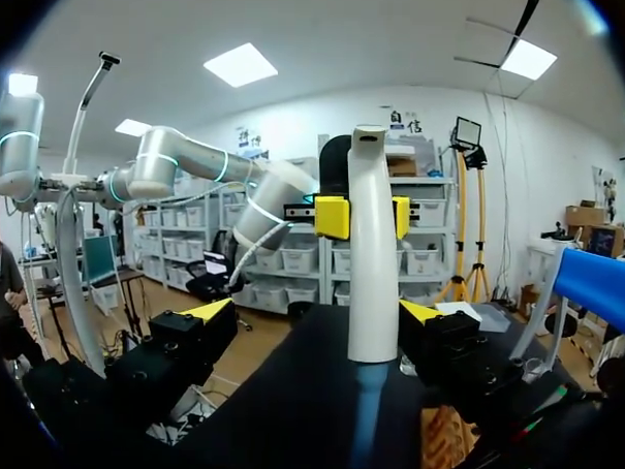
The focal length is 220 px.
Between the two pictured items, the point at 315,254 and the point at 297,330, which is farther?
the point at 315,254

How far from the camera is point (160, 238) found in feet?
8.93

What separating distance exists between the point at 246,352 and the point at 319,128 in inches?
96.17

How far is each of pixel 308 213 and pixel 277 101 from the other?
9.677ft

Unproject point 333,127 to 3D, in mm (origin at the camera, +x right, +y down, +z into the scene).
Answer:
(239, -1243, 2319)

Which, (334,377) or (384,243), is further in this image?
(334,377)

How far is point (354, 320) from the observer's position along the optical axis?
94mm

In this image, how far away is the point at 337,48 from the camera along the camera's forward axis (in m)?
1.46

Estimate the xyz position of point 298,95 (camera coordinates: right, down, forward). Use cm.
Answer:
(-19.3, -178.8, 240.4)

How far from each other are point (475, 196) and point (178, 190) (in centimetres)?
366.1

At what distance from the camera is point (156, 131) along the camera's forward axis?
396 mm

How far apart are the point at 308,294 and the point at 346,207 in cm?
201.8

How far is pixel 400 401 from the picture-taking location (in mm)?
271

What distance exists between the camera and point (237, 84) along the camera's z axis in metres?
1.98

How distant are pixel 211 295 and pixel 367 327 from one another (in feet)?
5.80

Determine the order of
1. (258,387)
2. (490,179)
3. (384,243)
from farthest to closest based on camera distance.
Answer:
1. (490,179)
2. (258,387)
3. (384,243)

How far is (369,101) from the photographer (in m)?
2.15

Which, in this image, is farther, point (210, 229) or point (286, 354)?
point (210, 229)

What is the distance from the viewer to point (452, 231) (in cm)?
159.1

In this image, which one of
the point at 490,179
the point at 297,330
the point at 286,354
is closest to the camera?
the point at 286,354

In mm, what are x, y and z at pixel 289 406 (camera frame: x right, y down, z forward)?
(-39, 293, 284)

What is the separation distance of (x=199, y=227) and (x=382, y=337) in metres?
2.66

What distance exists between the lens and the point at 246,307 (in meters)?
2.39
